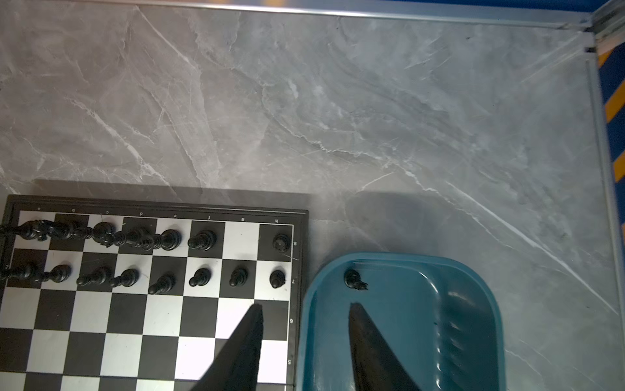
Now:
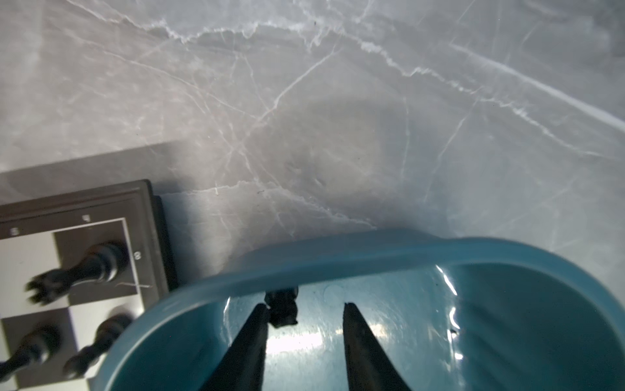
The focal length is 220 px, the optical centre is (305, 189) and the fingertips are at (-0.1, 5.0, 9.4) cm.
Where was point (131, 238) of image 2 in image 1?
[294, 235]
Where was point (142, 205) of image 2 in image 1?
[303, 221]
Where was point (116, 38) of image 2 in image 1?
[297, 143]
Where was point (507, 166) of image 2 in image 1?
[468, 243]
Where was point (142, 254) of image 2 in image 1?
[297, 243]
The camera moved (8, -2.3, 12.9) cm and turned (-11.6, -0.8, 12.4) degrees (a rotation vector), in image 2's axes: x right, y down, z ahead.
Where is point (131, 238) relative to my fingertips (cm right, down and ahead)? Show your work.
Same point in image 1: (294, 235)
Lens distortion: small
Corrected for the turn = (294, 235) rotated by (11.6, 0.8, -12.4) degrees = (302, 191)
Disparity in x = 302 - 131 = 171 px
Pixels from centre = 302 - 305 = -3 px
Depth = (focal length · move right - pixels from centre · move ahead) / disparity = (220 · 8 - (-3) · 12.9) / 171 = (1760 - (-38.7)) / 171 = 1798.7 / 171 = 10.5 cm
Right of the camera = (x - centre x) · depth / focal length = (131 - 305) · 10.5 / 220 = -8.3 cm
Down from the camera = (y - centre y) · depth / focal length = (238 - 189) · 10.5 / 220 = 2.3 cm
Offset = (right, down, depth) - fingertips = (-8.3, 2.3, 10.5) - (-0.1, 5.0, 9.4) = (-8.2, -2.7, 1.1) cm
Between the fingers? no
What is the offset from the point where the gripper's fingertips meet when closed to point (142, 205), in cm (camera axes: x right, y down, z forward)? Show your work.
Same point in image 1: (303, 221)
Lens distortion: small
Corrected for the turn = (303, 221) rotated by (11.6, 0.8, -12.4) degrees = (308, 176)
Disparity in x = 308 - 142 = 166 px
Pixels from centre = 308 - 305 = 3 px
Depth = (focal length · move right - pixels from centre · move ahead) / disparity = (220 · 8 - 3 · 12.9) / 166 = (1760 - 38.7) / 166 = 1721.3 / 166 = 10.4 cm
Right of the camera = (x - centre x) · depth / focal length = (142 - 305) · 10.4 / 220 = -7.7 cm
Down from the camera = (y - centre y) · depth / focal length = (205 - 189) · 10.4 / 220 = 0.8 cm
Offset = (right, down, depth) - fingertips = (-7.7, 0.8, 10.4) - (-0.1, 5.0, 9.4) = (-7.6, -4.2, 1.0) cm
Between the fingers? no
